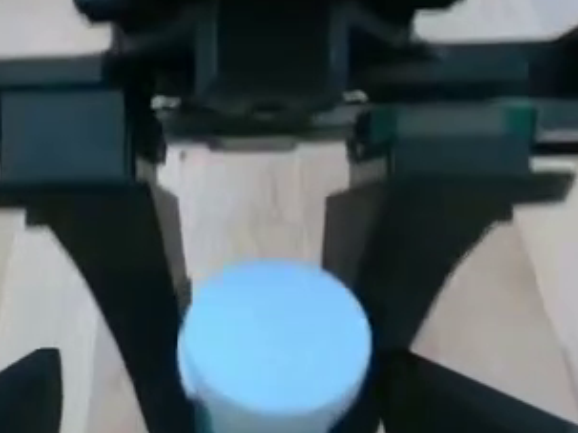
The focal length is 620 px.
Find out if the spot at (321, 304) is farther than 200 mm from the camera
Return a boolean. False
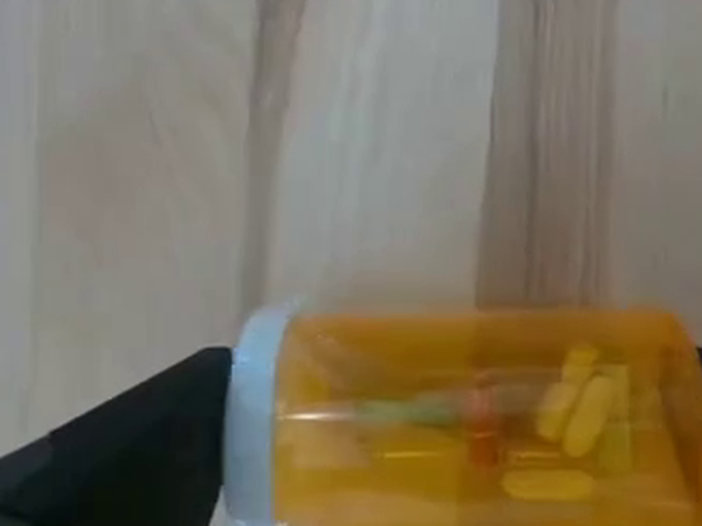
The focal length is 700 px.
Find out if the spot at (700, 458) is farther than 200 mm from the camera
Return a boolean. False
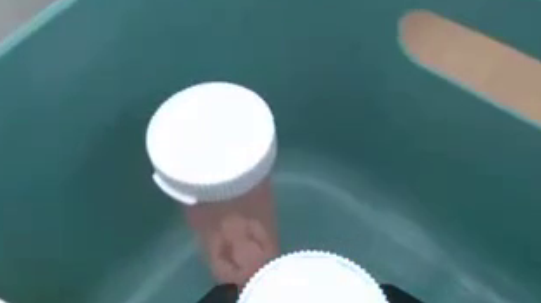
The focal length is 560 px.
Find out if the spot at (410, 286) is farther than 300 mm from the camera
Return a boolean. False
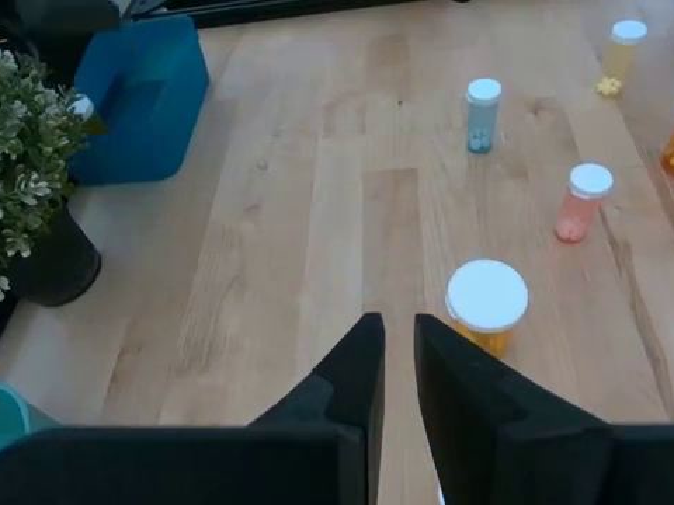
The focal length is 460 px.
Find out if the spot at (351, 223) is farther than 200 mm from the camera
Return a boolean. True
